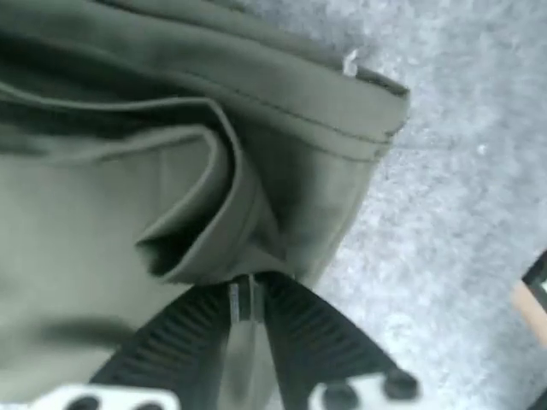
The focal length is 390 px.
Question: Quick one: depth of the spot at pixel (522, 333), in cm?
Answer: Along the camera's viewing axis, the spot at pixel (522, 333) is 16.9 cm out.

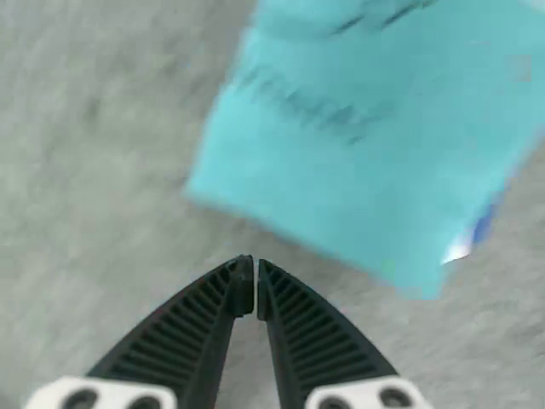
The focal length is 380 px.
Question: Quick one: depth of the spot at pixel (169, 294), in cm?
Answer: Along the camera's viewing axis, the spot at pixel (169, 294) is 26.4 cm out.

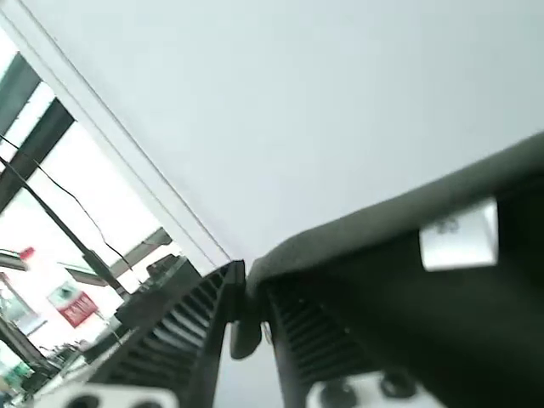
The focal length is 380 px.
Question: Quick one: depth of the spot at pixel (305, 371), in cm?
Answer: Along the camera's viewing axis, the spot at pixel (305, 371) is 8.4 cm out.

